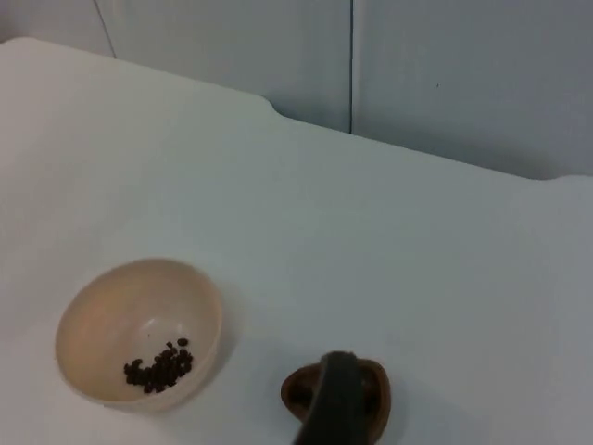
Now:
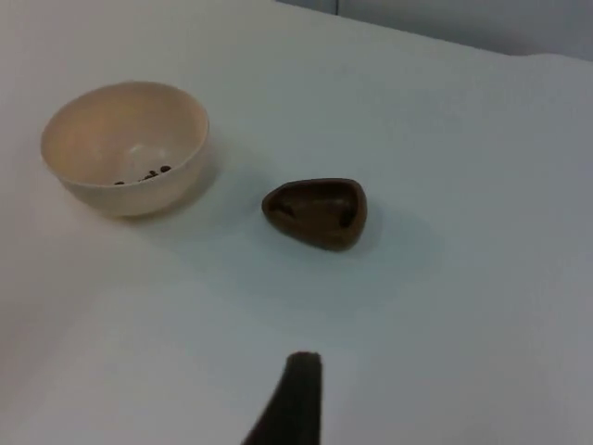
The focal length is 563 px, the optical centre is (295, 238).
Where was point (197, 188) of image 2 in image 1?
[214, 365]
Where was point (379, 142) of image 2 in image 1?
[400, 298]
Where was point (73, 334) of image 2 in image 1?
out of view
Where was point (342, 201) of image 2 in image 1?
[364, 382]
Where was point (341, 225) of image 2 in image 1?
[365, 412]
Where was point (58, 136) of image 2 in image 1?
[72, 330]
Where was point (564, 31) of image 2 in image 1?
[591, 154]
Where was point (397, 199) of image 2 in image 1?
[421, 374]
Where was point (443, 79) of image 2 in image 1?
[463, 212]
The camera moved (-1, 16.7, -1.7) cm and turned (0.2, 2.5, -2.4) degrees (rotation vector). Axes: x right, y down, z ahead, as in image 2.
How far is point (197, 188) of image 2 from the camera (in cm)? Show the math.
Match in image 1: (214, 365)
Lens distortion: small
With the camera's turn undone = (214, 365) rotated by (-0.2, -2.5, 2.4) degrees = (183, 364)
Disparity in y = 364 - 188 = 176 px
Pixels from centre = 364 - 238 = 126 px
Depth = (focal length * move down - pixels from centre * move ahead) / disparity = (563 * 16.7 - 126 * (-1.7)) / 176 = (9402.1 - (-214.2)) / 176 = 9616.3 / 176 = 54.6 cm
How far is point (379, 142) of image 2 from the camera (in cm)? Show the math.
Match in image 1: (400, 298)
Lens distortion: small
With the camera's turn undone = (400, 298) rotated by (-0.2, -2.5, 2.4) degrees = (372, 303)
Disparity in y = 303 - 142 = 161 px
Pixels from centre = 303 - 238 = 65 px
Depth = (focal length * move down - pixels from centre * move ahead) / disparity = (563 * 16.7 - 65 * (-1.7)) / 161 = (9402.1 - (-110.5)) / 161 = 9512.6 / 161 = 59.1 cm
